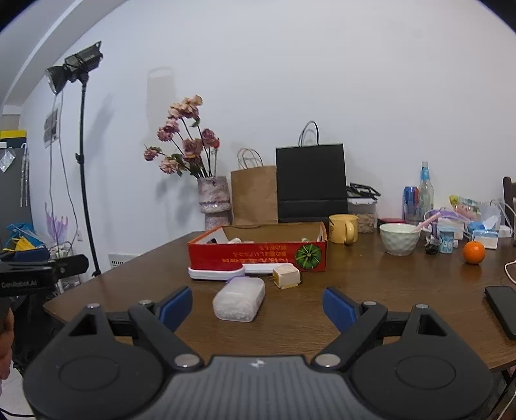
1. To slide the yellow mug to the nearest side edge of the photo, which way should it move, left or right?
right
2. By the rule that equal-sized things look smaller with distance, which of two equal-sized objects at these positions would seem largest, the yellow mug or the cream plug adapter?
the cream plug adapter
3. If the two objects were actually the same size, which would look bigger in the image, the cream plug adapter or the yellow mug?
the cream plug adapter
